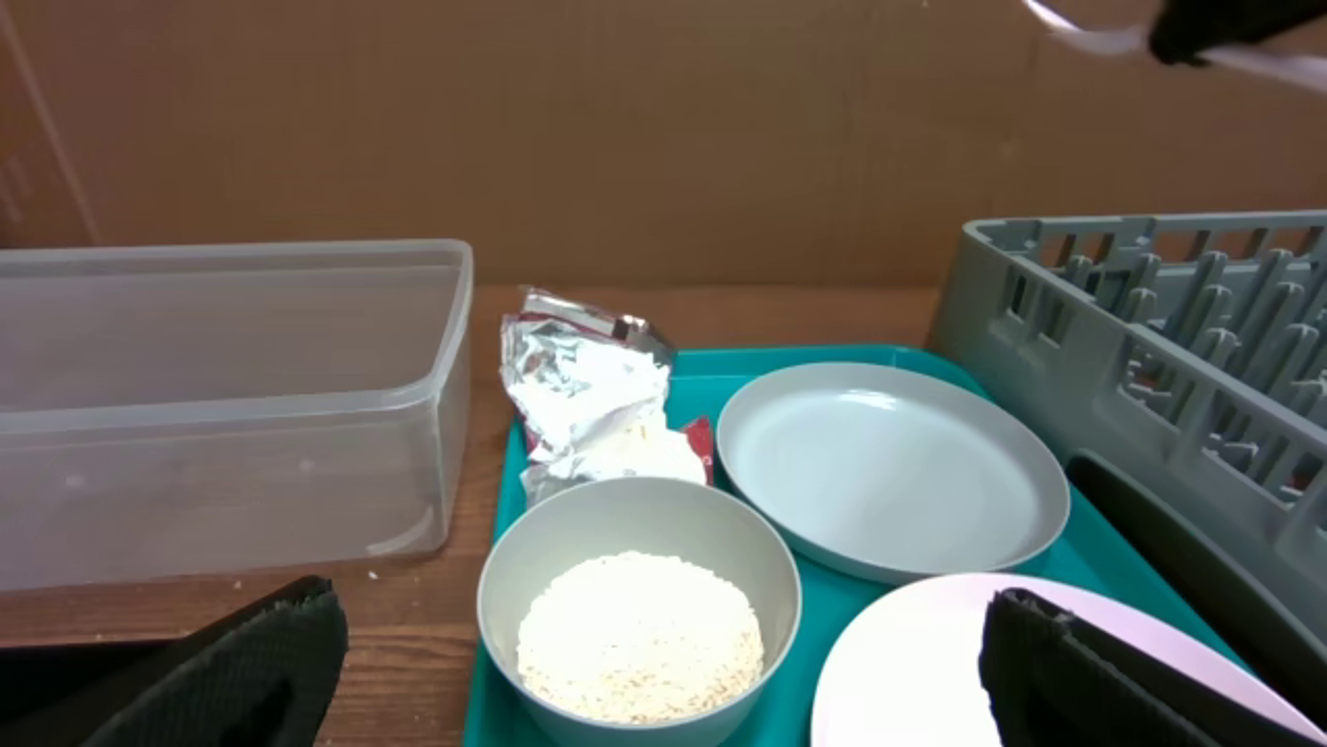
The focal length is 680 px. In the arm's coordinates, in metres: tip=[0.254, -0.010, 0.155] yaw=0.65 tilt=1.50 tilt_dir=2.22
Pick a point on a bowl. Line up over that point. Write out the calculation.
Bowl: at (647, 515)
Spot straight below the gripper: below the image
Error right in the image ≈ -0.003 m
Error up in the image ≈ 0.166 m
Image right, in the arm's axes = (cos(yaw), sin(yaw)) = (cos(0.65), sin(0.65)) = (0.796, 0.605)
Image up, in the arm's axes = (-sin(yaw), cos(yaw)) = (-0.605, 0.796)
Move = error right * image right + error up * image up = -0.003 * (0.796, 0.605) + 0.166 * (-0.605, 0.796) = (-0.103, 0.130) m
Goal = tip + move = (0.254, -0.010) + (-0.103, 0.130) = (0.151, 0.120) m
Distance to move = sqrt((-0.103)^2 + 0.130^2) = 0.166 m
Lined up already (within 0.02 m)? 0.166 >= 0.02, so no
